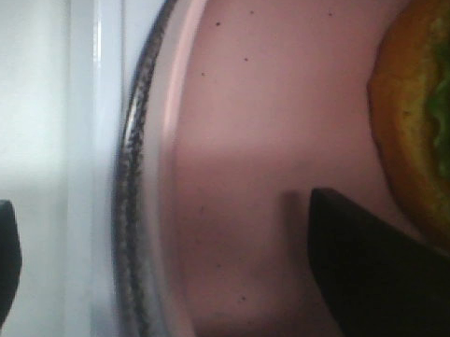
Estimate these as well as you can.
tool tip to the burger near (418, 123) along axis (inches): 1
end effector lateral offset to the burger near (418, 123) (inches): 3 right
measured fingertip distance to the round pink plate near (268, 86) (inches): 2
